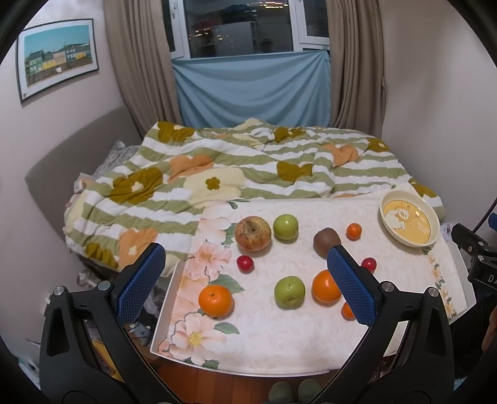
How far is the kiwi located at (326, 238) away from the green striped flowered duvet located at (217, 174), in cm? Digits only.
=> 63.8
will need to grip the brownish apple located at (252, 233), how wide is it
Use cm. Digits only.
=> 7.1
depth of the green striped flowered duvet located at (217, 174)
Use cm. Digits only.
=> 88.4
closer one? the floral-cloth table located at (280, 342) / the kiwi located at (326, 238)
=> floral-cloth table
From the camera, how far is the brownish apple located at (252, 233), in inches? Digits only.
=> 14.0
